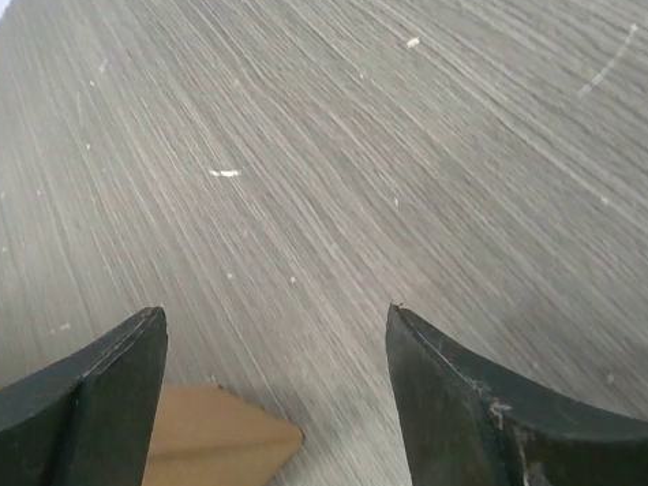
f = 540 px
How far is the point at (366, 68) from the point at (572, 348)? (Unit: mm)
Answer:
156 millimeters.
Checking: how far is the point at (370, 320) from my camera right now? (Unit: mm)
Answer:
235 millimeters.
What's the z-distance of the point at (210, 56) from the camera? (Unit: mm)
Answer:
335 millimeters.
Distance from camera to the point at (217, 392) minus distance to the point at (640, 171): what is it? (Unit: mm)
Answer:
75 millimeters.
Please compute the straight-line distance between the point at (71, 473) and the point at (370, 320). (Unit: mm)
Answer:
165 millimeters.
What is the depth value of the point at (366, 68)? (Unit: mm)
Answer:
264 millimeters.
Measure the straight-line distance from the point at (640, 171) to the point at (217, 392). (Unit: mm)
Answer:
203 millimeters.
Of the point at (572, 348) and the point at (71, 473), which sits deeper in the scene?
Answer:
The point at (572, 348).
